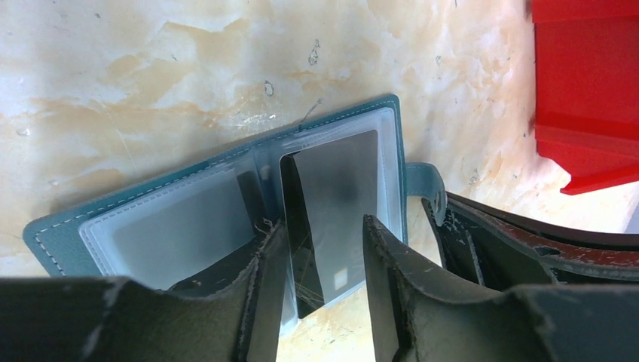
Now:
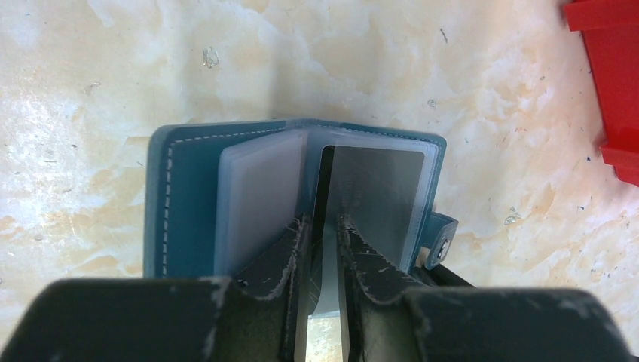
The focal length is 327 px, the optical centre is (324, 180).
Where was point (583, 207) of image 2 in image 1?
[516, 175]
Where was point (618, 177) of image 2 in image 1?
[538, 153]
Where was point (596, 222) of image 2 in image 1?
[521, 190]
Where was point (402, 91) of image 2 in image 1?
[420, 42]
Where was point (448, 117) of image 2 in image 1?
[447, 76]
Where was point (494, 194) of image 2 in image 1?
[466, 154]
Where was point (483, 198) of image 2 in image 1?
[459, 157]
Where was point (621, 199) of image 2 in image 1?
[537, 173]
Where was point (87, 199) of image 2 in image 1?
[100, 90]
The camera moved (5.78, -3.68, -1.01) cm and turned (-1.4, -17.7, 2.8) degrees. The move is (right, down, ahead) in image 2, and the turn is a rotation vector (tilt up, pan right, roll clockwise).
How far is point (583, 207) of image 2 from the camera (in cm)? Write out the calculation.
Match in image 1: (516, 175)
Lens distortion: small
Without the rotation = (516, 175) rotated by (1.4, 17.7, -2.8) degrees = (688, 149)
Disparity in x = 688 - 583 = 105 px
Pixels from centre = 688 - 324 = 364 px
Depth = (focal length * move right - pixels from centre * move ahead) / disparity = (327 * 5.78 - 364 * (-1.01)) / 105 = (1890.06 - (-367.64)) / 105 = 2257.7 / 105 = 21.5 cm
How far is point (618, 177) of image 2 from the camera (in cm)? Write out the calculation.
Match in image 1: (538, 153)
Lens distortion: small
Without the rotation = (538, 153) rotated by (1.4, 17.7, -2.8) degrees = (725, 118)
Disparity in x = 725 - 618 = 107 px
Pixels from centre = 725 - 324 = 401 px
Depth = (focal length * move right - pixels from centre * move ahead) / disparity = (327 * 5.78 - 401 * (-1.01)) / 107 = (1890.06 - (-405.01)) / 107 = 2295.07 / 107 = 21.4 cm
